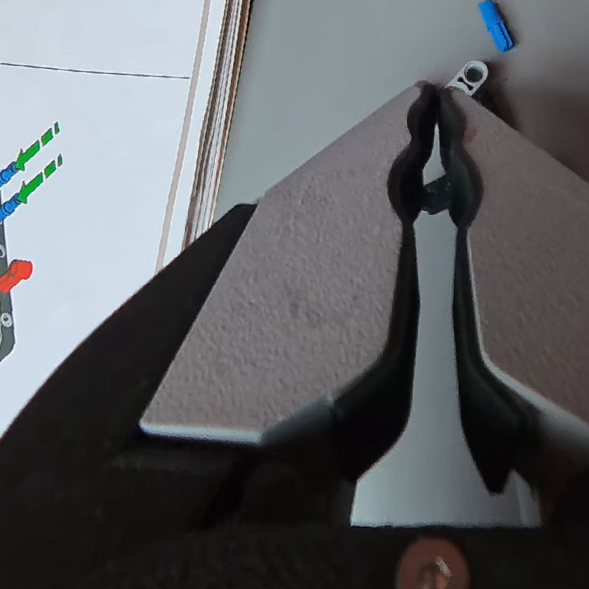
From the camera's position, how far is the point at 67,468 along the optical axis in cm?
7.4

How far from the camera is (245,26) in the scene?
189mm

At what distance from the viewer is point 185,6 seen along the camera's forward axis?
0.188 metres

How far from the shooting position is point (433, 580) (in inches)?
2.29

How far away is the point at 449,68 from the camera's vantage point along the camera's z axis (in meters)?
0.168

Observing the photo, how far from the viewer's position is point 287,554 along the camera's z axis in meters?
0.059

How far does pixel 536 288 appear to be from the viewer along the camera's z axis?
0.078 m
